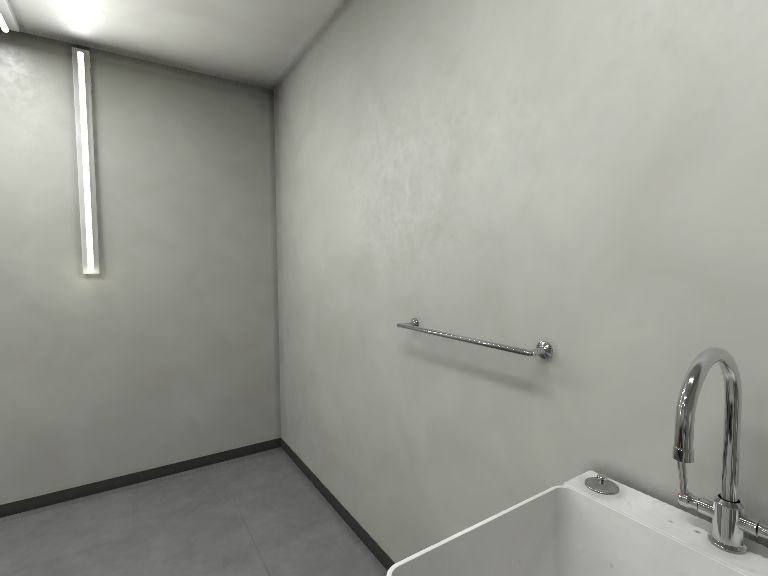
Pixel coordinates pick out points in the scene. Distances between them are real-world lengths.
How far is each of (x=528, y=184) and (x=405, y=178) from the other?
58.6cm

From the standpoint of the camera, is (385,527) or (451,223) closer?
(451,223)

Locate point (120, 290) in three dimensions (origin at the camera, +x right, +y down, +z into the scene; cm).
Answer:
(-158.8, 1.5, 243.5)

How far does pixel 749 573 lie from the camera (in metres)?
0.642

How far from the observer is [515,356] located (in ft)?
3.798

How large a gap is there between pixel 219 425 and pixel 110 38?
94.78 inches

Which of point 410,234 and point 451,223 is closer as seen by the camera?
point 451,223

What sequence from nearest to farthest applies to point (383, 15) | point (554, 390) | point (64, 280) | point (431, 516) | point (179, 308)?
point (554, 390) → point (431, 516) → point (383, 15) → point (64, 280) → point (179, 308)

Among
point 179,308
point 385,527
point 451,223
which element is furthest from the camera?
point 179,308

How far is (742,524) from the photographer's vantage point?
680 mm

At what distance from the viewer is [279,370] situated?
298.8 cm

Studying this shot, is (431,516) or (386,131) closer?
(431,516)

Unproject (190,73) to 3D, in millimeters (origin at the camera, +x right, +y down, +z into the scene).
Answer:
(-1238, -1372, 2584)

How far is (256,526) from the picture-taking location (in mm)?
2099

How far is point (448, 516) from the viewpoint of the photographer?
1.432 m

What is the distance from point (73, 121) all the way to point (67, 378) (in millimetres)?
1460

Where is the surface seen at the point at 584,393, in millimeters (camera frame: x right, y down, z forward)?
(489, 257, 986)

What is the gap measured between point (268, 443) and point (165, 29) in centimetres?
265.6

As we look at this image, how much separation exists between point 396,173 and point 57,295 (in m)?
2.060

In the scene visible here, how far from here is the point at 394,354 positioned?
1686 mm

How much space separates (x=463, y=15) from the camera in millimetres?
1281

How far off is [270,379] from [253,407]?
0.223 meters

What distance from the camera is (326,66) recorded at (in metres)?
2.133
